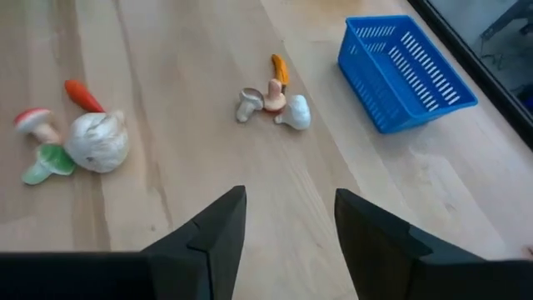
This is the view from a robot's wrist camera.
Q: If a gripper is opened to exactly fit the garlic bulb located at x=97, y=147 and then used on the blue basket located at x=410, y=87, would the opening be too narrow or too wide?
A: too narrow
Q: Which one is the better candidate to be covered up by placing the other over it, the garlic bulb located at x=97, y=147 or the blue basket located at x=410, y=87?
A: the garlic bulb
